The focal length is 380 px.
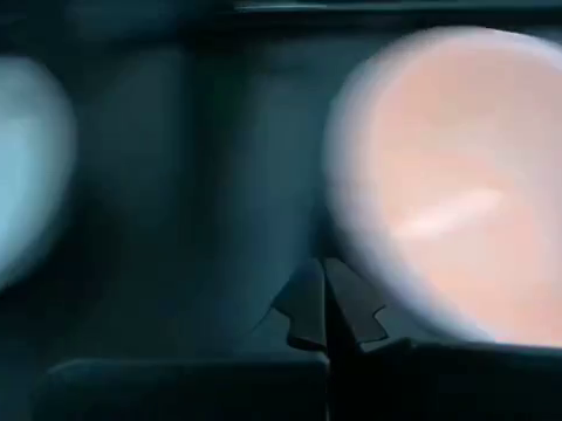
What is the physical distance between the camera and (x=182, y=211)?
0.264 meters

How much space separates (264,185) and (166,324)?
0.378ft

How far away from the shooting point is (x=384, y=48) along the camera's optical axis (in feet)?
1.122

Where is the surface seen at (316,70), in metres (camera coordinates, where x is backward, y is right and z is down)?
(-0.325, 0.030, -0.119)

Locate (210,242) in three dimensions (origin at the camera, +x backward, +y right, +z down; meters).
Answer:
(-0.256, -0.048, 0.022)

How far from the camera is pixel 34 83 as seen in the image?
0.293 metres

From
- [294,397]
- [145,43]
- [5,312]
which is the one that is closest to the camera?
[294,397]

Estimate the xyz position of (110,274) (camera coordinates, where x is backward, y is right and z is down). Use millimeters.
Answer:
(-242, -110, 41)

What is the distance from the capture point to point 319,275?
0.093 meters

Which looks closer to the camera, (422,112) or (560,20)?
(422,112)

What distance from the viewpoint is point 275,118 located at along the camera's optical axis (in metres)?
0.302

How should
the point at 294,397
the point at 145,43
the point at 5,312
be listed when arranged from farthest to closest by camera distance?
the point at 145,43
the point at 5,312
the point at 294,397

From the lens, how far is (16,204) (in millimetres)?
251

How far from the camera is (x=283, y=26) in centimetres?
34.4

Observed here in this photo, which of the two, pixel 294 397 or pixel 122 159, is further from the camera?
pixel 122 159

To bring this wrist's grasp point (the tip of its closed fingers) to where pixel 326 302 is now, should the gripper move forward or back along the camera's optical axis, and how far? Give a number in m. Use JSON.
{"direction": "back", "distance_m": 0.028}

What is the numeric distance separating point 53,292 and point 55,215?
53 millimetres

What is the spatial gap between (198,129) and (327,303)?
0.237 meters

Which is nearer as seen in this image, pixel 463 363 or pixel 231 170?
pixel 463 363

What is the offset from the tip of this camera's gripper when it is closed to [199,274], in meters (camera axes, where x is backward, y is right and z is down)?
(-0.138, -0.061, 0.023)

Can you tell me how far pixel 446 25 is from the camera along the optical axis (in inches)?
14.28

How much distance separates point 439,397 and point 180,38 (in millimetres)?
349

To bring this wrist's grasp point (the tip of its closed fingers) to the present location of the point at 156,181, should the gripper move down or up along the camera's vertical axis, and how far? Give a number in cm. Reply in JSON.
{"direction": "up", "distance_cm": 4.0}

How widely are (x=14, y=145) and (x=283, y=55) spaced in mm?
222

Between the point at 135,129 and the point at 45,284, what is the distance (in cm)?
12.6

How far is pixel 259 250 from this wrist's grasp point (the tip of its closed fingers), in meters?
0.150

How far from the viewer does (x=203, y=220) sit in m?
0.263
